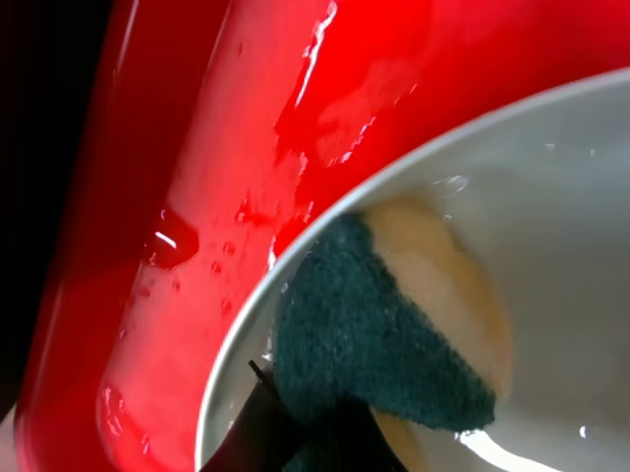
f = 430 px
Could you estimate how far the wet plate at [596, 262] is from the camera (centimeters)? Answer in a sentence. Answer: By my estimate, the wet plate at [596, 262] is 8.9cm from the camera.
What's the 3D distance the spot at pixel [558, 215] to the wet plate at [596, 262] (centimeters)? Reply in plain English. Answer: Straight-line distance, the spot at pixel [558, 215] to the wet plate at [596, 262]: 1.3cm.
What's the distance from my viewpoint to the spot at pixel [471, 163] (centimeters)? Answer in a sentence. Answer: Relative to the camera, the spot at pixel [471, 163] sits at a depth of 8.4cm.
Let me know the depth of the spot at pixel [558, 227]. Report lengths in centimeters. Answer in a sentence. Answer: From the viewpoint of this photo, the spot at pixel [558, 227] is 8.9cm away.
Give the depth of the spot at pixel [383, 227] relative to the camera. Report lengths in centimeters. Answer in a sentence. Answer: The spot at pixel [383, 227] lies at roughly 8.7cm from the camera.
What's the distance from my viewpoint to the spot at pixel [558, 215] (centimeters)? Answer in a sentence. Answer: Along the camera's viewing axis, the spot at pixel [558, 215] is 8.8cm out.
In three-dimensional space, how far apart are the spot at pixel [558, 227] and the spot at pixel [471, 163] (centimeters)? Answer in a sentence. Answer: The distance of the spot at pixel [558, 227] from the spot at pixel [471, 163] is about 2.4cm.
